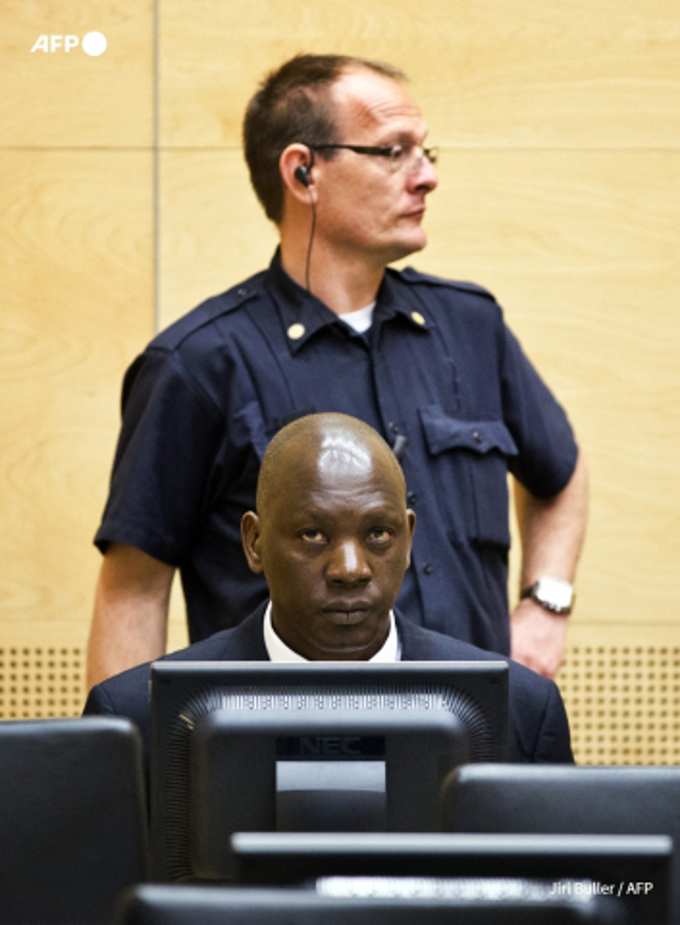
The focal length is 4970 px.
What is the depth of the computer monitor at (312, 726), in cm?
467.4
